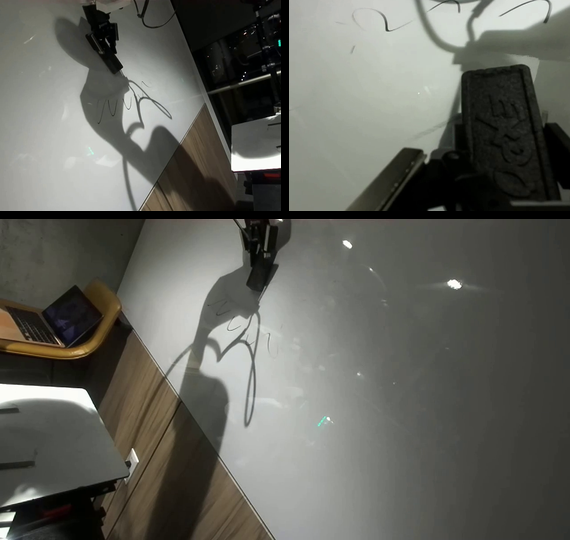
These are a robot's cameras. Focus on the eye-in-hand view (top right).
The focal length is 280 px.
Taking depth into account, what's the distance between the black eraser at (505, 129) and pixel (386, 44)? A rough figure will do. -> ~20 centimetres
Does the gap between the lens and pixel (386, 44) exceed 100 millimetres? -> Yes
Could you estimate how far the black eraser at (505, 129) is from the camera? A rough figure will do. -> ~16 centimetres
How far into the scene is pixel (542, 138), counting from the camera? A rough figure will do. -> ~15 centimetres
